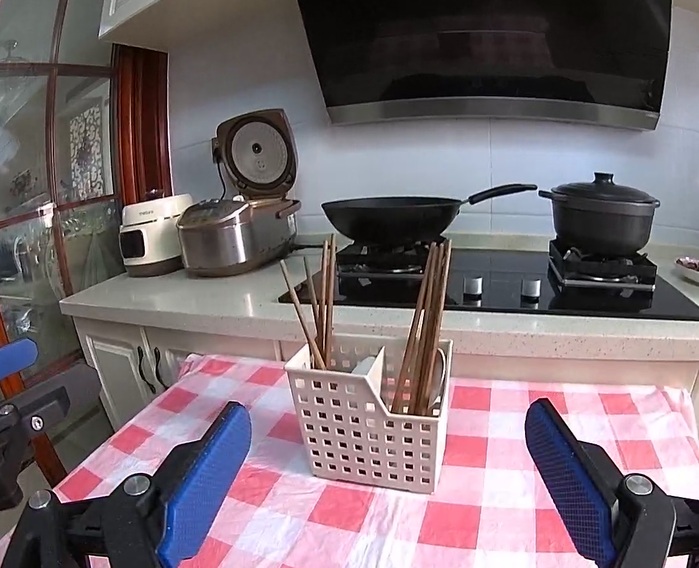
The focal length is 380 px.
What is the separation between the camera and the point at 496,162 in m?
0.98

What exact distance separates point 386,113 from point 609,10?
64.5cm

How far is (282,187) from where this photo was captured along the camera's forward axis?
113.2 centimetres

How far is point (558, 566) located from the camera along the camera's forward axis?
0.23m

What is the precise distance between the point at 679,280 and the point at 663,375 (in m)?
0.36

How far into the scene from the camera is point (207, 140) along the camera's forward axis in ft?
4.18

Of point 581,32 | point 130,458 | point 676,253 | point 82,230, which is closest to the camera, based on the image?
point 130,458

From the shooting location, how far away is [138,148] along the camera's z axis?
4.216 feet

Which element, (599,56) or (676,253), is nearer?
(599,56)

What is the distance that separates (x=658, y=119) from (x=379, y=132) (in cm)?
79.6

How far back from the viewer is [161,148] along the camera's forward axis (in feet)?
4.27

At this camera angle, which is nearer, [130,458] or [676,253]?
[130,458]

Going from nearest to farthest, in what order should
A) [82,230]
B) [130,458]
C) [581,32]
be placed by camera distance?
[130,458] → [581,32] → [82,230]

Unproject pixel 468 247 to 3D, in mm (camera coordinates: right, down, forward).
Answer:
(329, -103, 1028)

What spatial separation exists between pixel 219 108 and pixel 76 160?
1.958 feet

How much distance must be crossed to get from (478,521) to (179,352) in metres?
0.70

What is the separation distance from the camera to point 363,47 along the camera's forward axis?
824mm

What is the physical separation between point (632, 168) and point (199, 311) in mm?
1156

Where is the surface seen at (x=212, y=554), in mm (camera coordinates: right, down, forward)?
(-141, 257, 289)

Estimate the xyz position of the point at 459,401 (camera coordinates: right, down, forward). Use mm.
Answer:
(154, 167, 511)

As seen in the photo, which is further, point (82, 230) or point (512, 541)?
point (82, 230)

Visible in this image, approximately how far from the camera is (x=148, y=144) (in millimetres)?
1295

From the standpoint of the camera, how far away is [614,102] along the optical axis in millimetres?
711
